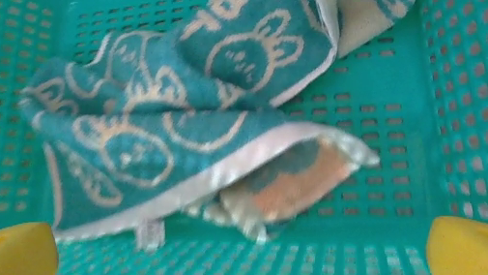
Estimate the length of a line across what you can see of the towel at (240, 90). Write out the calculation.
Physical span ≈ 13.0 cm
Opposite edges: (200, 10), (300, 211)
Span in the image = √((300 − 200)² + (211 − 10)²) = 225 px
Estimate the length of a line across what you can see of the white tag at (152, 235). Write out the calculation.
Physical span ≈ 1.8 cm
Opposite edges: (135, 235), (164, 235)
Span in the image = 164 − 135 = 29 px
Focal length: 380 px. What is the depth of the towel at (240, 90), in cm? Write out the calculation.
Distance from the camera = focal length × physical span ÷ span in the image = 380 × 13.0 ÷ 225 = 22.0 cm
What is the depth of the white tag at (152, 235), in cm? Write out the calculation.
Distance from the camera = focal length × physical span ÷ span in the image = 380 × 1.8 ÷ 29 = 23.6 cm
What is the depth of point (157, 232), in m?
0.236
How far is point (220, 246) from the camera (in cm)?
22.8
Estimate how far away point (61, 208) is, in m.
0.283
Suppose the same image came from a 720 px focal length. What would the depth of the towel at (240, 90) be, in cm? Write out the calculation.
Distance from the camera = focal length × physical span ÷ span in the image = 720 × 13.0 ÷ 225 = 41.6 cm
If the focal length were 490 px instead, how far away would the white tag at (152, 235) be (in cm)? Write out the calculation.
Distance from the camera = focal length × physical span ÷ span in the image = 490 × 1.8 ÷ 29 = 30.4 cm
